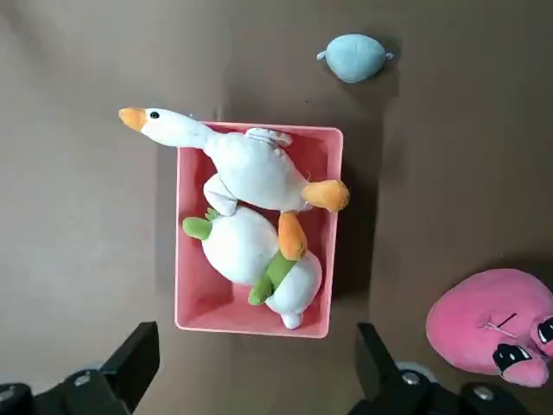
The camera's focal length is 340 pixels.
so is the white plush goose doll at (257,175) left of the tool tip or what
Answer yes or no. yes
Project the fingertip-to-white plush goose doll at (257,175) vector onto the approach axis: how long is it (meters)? 0.342 metres
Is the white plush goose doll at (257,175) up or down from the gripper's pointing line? up
